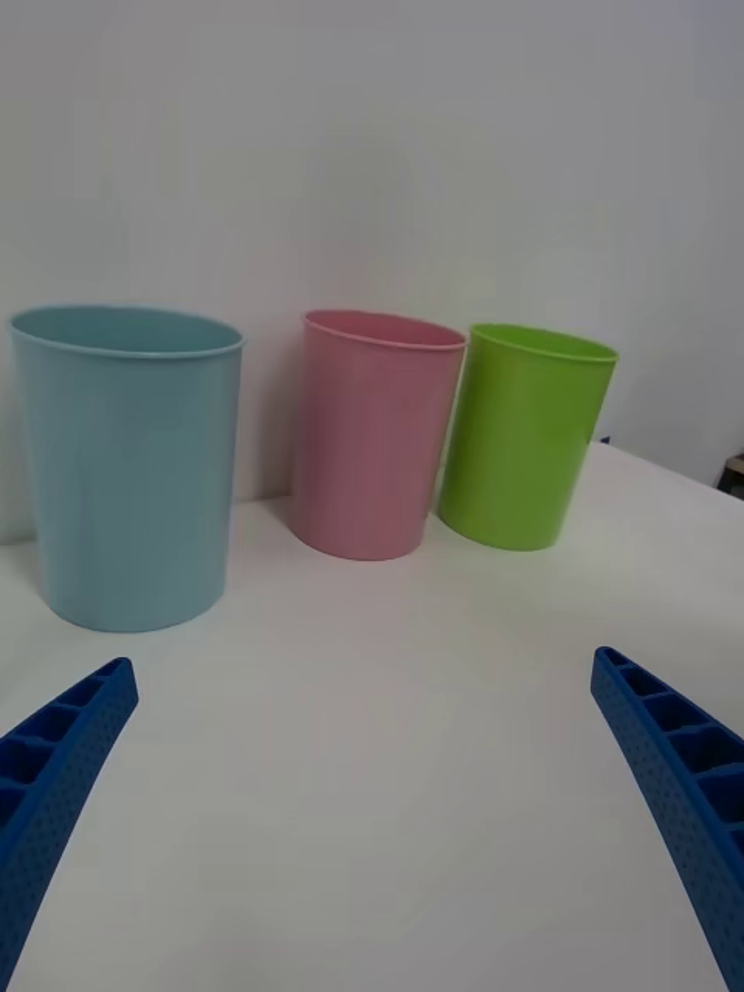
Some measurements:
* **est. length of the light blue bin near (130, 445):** 26 centimetres.
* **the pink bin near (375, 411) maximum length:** 26 centimetres.
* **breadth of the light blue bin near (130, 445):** 14 centimetres.
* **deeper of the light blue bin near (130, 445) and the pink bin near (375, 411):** The pink bin.
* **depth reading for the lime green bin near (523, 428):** 63 centimetres.
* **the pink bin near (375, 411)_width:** 14 centimetres.
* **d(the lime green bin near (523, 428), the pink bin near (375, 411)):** 17 centimetres.
